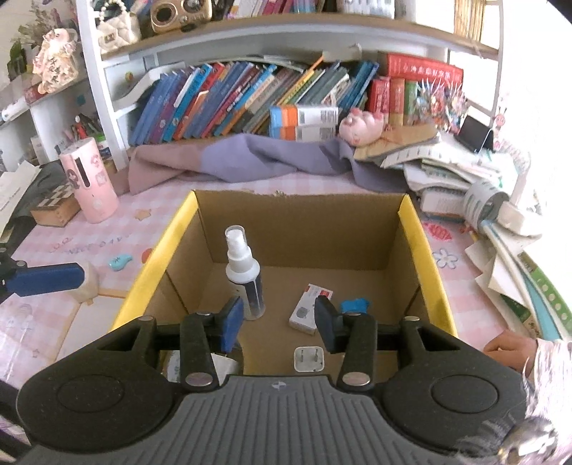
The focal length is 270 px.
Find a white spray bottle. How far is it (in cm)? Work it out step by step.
Location: (243, 270)
Opposite edges: (228, 278), (259, 266)
Size in the image = sqrt((259 - 228)**2 + (278 - 266)**2) = 33 px
True size ~ 3.2 cm
Depth = focal length * true size / size in the image = 270 * 3.2 / 33 = 26.2 cm
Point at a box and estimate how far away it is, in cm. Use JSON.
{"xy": [364, 246], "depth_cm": 30.3}
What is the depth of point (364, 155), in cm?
49.3
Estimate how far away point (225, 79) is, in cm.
53.6
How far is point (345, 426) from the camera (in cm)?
4.0
